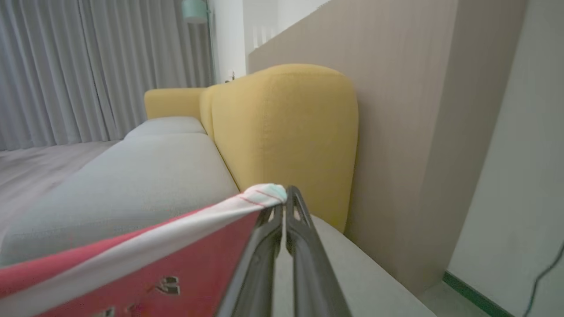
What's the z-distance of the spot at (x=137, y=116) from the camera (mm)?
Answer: Its depth is about 3113 millimetres.
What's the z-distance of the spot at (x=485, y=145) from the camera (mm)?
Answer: Its depth is about 551 millimetres.
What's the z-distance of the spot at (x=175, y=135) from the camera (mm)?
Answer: Its depth is about 1307 millimetres.
